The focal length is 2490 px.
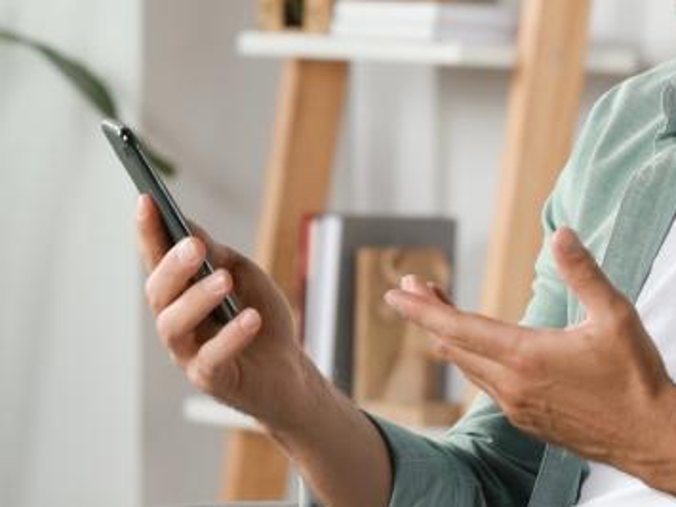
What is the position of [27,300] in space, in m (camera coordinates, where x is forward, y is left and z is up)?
(3.46, 0.43, -0.06)

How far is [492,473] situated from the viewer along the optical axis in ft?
6.20

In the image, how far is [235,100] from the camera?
3.41m

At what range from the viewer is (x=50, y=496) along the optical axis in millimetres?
3453

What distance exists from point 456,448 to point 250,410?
24cm

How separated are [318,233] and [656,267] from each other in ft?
4.28

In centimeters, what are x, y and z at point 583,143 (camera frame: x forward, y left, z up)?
(196, -19, 9)

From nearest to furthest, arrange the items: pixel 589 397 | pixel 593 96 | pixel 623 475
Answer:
pixel 589 397
pixel 623 475
pixel 593 96

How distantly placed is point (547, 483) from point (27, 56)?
176 centimetres

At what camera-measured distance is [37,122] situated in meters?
3.41

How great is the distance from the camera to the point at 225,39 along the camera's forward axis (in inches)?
133

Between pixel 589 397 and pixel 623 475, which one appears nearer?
pixel 589 397

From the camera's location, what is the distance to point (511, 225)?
292cm

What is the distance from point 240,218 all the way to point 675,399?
1.97 metres

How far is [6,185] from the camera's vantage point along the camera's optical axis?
3464 millimetres

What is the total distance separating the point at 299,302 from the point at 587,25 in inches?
19.7

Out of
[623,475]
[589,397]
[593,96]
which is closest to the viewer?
[589,397]

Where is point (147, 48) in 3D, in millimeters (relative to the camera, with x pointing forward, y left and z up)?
(3282, 251, 270)

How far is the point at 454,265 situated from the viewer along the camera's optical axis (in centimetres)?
312

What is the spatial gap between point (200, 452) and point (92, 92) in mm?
565

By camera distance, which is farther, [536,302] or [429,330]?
[536,302]

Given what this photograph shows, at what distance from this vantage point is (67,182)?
11.1 feet

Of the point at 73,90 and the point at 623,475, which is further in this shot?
the point at 73,90
